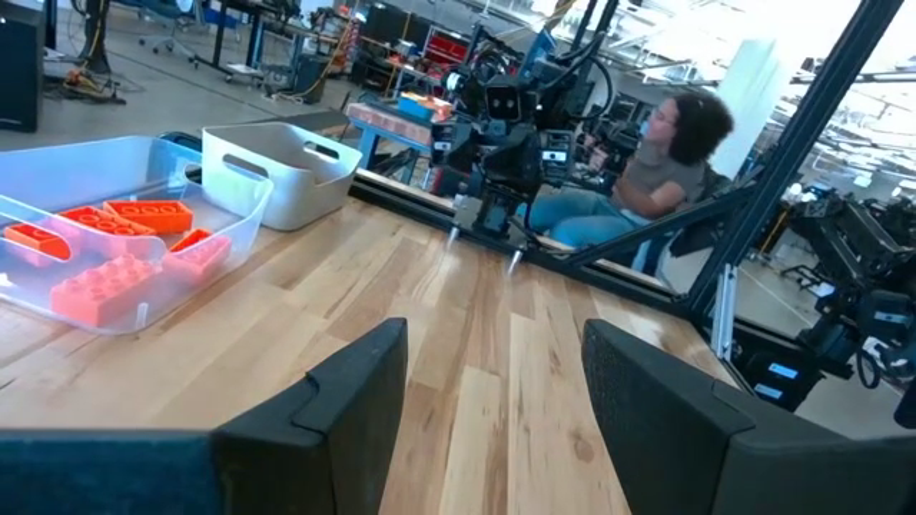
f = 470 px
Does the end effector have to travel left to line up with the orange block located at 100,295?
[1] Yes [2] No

1

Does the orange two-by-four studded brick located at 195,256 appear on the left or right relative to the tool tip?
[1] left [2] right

1

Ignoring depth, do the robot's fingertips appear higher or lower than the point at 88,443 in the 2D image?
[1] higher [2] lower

1

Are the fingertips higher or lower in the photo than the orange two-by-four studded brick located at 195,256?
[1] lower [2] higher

1

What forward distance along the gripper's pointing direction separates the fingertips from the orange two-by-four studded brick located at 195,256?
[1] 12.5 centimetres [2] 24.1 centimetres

2

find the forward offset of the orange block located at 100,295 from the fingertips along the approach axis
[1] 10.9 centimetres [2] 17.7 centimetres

2

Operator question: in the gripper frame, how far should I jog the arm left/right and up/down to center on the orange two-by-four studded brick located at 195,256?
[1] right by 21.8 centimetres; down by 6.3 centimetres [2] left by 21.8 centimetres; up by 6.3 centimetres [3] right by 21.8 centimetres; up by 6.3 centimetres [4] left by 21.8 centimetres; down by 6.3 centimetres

4

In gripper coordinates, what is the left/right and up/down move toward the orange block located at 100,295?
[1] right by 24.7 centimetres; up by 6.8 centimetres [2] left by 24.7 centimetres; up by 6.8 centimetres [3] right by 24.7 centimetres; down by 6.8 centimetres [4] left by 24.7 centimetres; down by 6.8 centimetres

4

